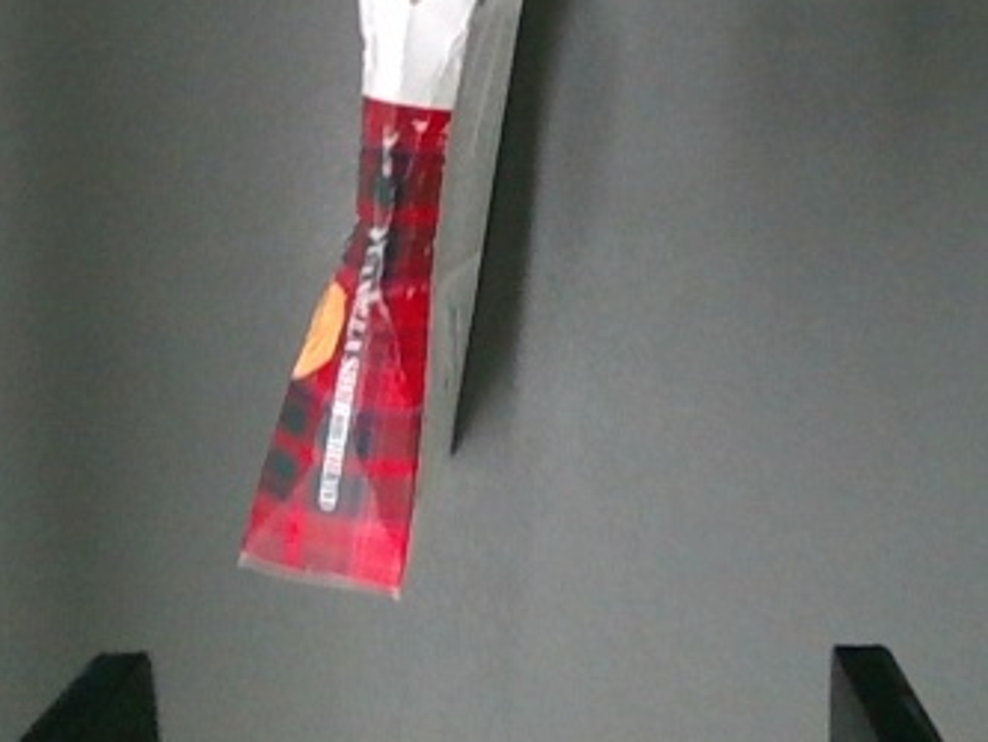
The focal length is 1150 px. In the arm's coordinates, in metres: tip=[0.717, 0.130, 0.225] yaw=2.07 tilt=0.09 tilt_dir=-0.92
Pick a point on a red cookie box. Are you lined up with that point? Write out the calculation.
Red cookie box: pixel (413, 129)
Spot straight below the gripper: (583, 338)
Offset right in the image ≈ -0.030 m
Offset up in the image ≈ 0.071 m
Image right, in the arm's axes = (cos(yaw), sin(yaw)) = (cos(2.07), sin(2.07)) = (-0.479, 0.878)
Image up, in the arm's axes = (-sin(yaw), cos(yaw)) = (-0.878, -0.479)
Move = offset right × image right + offset up × image up = -0.030 × (-0.479, 0.878) + 0.071 × (-0.878, -0.479) = (-0.048, -0.060) m
Target = tip + move = (0.717, 0.130) + (-0.048, -0.060) = (0.669, 0.070) m
Distance to move = √((-0.048)² + (-0.060)²) = 0.077 m
Lined up (within 0.02 m)? 0.077 ≥ 0.02, so no
